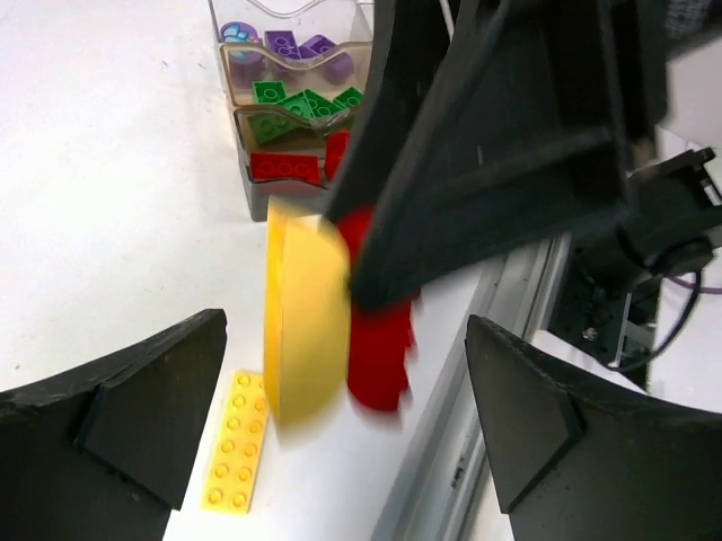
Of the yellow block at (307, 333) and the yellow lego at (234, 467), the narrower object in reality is the yellow block.
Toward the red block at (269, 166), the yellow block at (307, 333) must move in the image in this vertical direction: up.
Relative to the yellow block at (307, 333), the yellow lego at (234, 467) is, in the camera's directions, 0.07 m to the left, 0.12 m down and 0.19 m forward.
